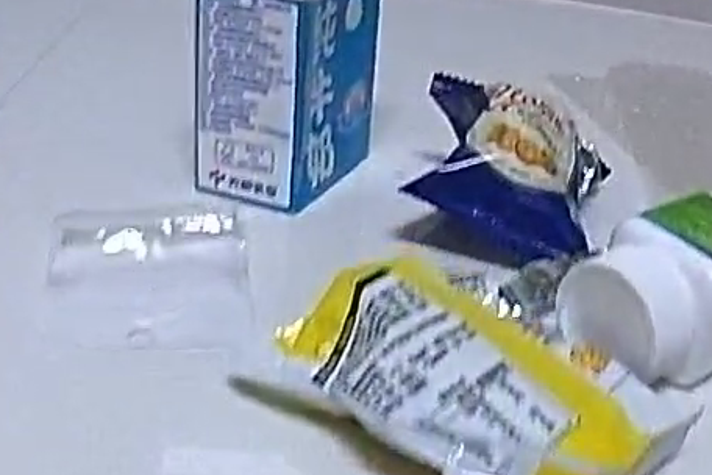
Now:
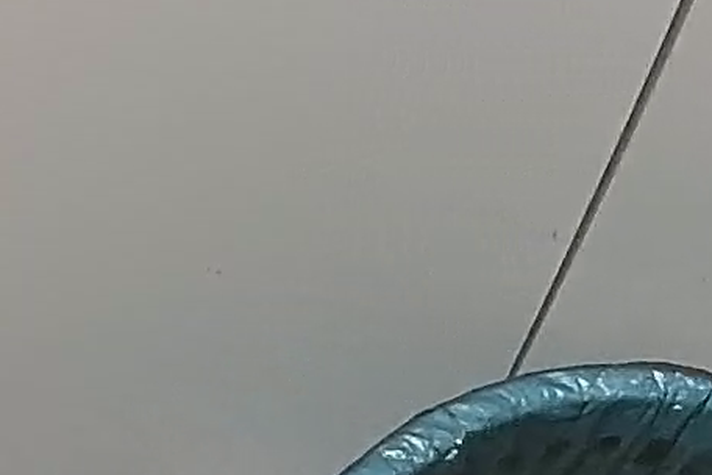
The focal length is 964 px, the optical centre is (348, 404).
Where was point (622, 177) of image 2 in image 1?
out of view
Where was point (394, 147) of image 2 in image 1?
out of view
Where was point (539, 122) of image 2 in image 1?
out of view
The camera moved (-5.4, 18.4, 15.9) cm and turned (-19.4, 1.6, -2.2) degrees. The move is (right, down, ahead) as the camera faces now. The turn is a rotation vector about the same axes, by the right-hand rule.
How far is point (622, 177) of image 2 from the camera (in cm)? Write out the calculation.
In image 1: out of view, so can't triangulate
Depth ≈ 25.5 cm
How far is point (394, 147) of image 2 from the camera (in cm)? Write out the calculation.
In image 1: out of view, so can't triangulate
Depth ≈ 24.8 cm
